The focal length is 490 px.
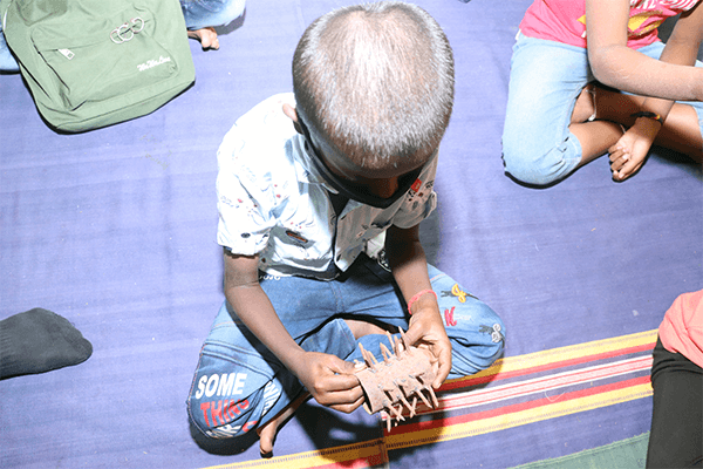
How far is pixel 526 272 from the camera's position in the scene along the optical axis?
141cm

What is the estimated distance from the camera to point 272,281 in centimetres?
112

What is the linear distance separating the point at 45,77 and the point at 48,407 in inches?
36.4

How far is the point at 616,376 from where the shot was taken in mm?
1320

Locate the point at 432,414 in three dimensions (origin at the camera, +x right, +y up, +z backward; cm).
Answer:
(21, -46, -124)

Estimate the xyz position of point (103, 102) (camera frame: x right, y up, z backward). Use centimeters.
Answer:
(-73, 39, -144)

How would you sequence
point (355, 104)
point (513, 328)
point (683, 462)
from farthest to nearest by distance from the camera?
1. point (513, 328)
2. point (683, 462)
3. point (355, 104)

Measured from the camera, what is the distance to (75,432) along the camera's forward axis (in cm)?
117

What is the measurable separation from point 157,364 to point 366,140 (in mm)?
943

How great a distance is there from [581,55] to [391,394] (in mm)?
1197

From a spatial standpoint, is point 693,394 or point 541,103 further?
point 541,103

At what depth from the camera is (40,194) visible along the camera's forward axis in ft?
4.58

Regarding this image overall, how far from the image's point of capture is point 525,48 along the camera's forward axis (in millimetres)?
1552

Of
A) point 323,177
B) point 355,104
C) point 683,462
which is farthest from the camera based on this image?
point 683,462

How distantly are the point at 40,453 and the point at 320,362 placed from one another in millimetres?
786

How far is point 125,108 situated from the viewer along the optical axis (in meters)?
1.45

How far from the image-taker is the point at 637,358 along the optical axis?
134 cm

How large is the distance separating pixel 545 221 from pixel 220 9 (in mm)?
1209

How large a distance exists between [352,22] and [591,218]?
1.20 m

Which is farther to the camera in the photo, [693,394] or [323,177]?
[693,394]

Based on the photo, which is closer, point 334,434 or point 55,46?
point 334,434

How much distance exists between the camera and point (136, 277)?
4.33 ft

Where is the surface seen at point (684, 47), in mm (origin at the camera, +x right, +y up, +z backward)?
(956, 536, -1406)
